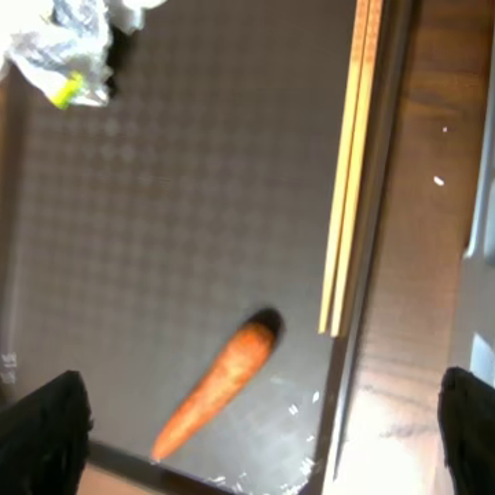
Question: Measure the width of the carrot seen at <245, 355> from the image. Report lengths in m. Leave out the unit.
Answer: 0.02

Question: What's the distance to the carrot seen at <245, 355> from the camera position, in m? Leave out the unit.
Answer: 0.28

